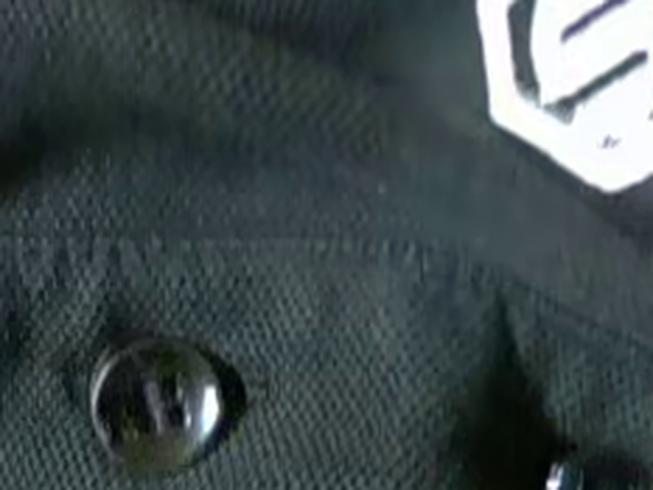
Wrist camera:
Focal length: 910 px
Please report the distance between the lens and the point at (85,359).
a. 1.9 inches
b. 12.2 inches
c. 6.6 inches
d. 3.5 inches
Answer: d
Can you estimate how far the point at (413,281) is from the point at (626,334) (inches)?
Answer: 0.8 inches
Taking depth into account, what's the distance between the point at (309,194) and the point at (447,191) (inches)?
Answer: 0.5 inches
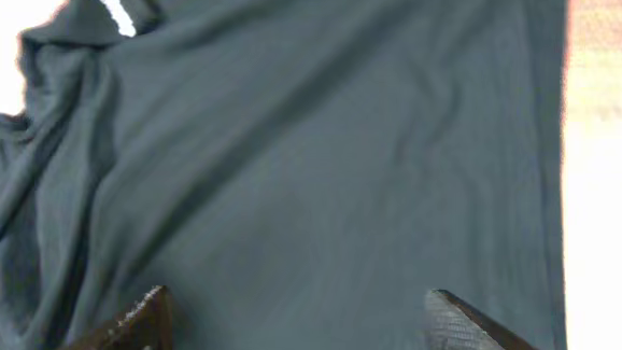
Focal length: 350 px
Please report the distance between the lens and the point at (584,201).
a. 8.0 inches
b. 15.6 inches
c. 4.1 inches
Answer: a
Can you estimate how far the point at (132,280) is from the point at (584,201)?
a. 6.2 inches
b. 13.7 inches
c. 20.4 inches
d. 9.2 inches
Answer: b
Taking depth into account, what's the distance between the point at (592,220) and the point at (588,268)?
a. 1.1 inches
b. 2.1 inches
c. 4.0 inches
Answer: a
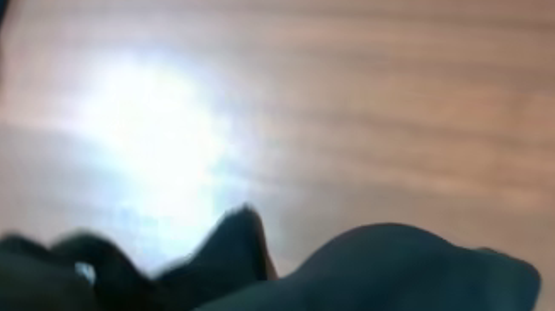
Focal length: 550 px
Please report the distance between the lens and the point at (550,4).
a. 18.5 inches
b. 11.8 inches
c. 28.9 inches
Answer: a
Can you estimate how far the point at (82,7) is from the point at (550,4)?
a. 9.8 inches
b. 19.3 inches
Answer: b
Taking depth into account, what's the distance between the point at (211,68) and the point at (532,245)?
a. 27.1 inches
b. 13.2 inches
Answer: b
